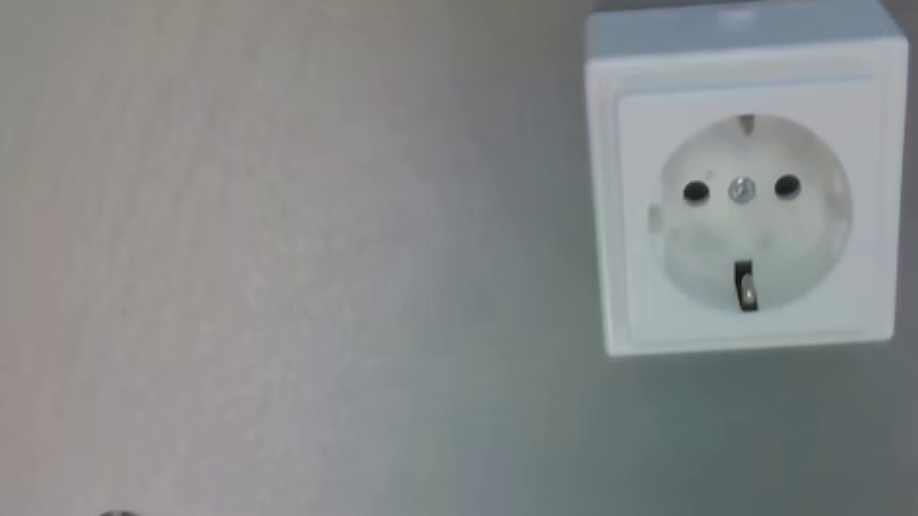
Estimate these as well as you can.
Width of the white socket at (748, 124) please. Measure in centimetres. The white socket at (748, 124): about 5.9cm.
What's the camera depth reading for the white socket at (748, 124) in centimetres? The white socket at (748, 124) sits about 22.9cm away.
